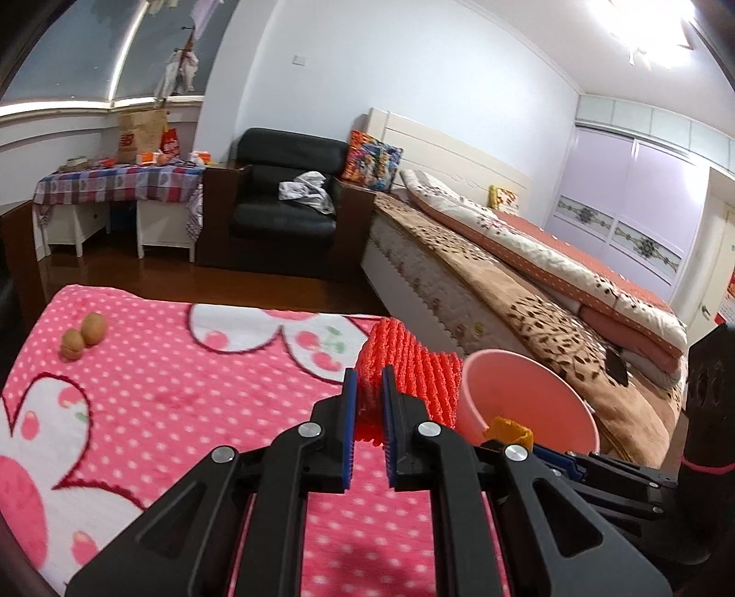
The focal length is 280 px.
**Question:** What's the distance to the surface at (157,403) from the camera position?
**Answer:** I'd say 19cm.

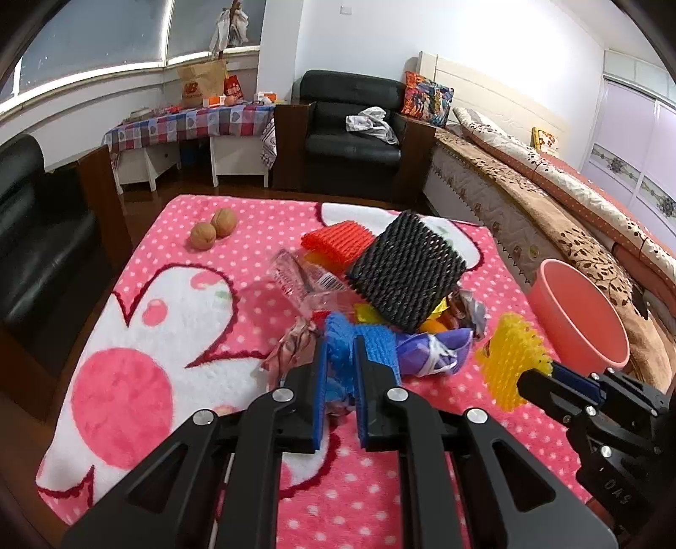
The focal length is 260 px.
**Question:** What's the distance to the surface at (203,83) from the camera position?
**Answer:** I'd say 120cm.

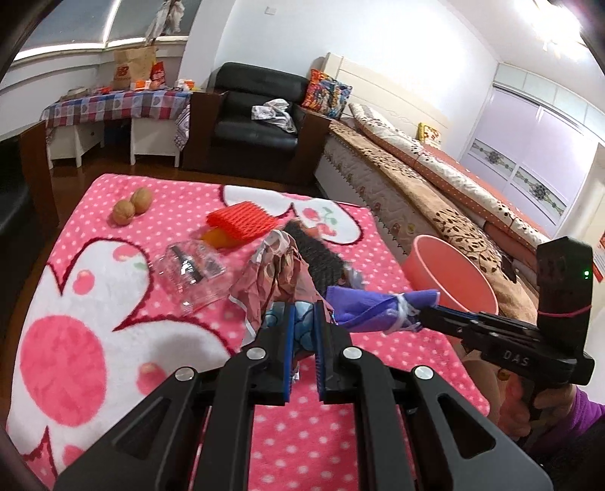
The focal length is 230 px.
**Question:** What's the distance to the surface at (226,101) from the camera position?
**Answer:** I'd say 140cm.

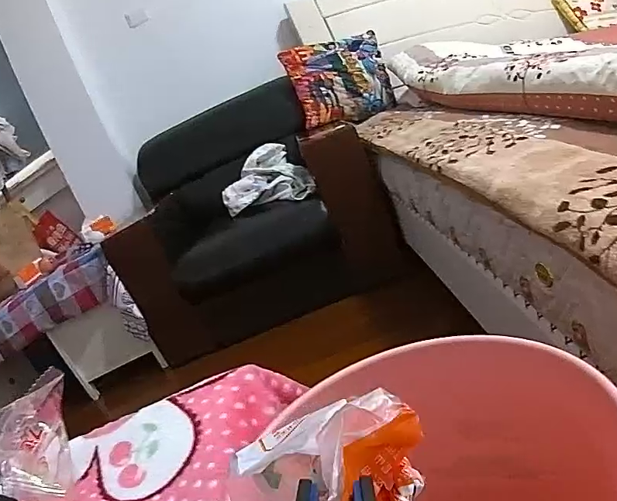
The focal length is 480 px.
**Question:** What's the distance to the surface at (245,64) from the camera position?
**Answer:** I'd say 204cm.

